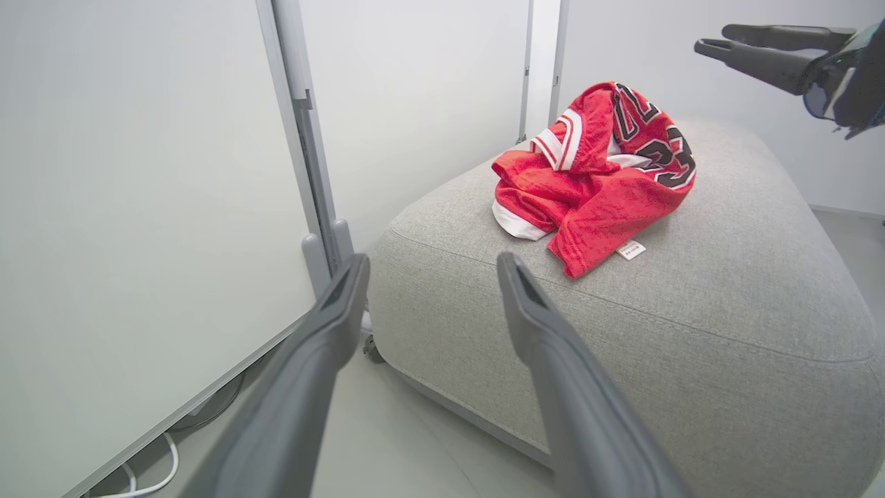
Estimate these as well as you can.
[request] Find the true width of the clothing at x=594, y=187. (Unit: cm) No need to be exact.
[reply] about 21 centimeters
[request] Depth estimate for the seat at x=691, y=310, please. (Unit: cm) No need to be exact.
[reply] about 29 centimeters
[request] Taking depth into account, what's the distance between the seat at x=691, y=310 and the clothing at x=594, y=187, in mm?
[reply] about 148 millimeters
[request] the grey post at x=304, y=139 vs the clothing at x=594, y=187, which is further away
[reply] the grey post
